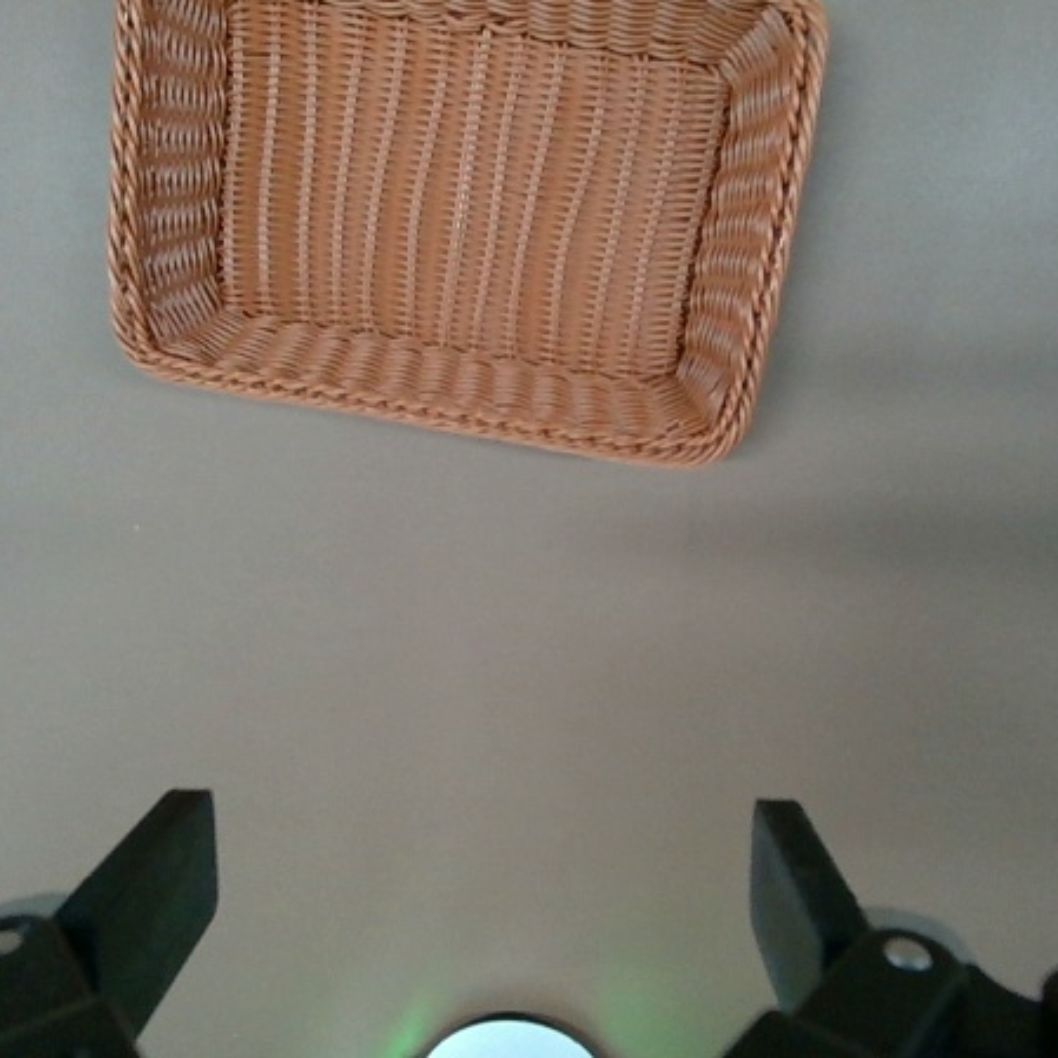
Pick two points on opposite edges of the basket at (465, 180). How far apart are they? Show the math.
Physical size ~ 34.1 cm
Opposite edges: (115, 116), (791, 229)
Size in the image = sqrt((791 - 115)**2 + (229 - 116)**2) = 685 px
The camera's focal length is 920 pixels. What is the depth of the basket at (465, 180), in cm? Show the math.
Distance from the camera = focal length * physical size / size in the image = 920 * 34.1 / 685 = 45.8 cm
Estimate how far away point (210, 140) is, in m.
0.50
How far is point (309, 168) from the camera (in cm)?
50.8
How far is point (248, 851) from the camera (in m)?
0.62
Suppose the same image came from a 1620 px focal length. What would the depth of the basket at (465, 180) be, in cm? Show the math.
Distance from the camera = focal length * physical size / size in the image = 1620 * 34.1 / 685 = 80.6 cm
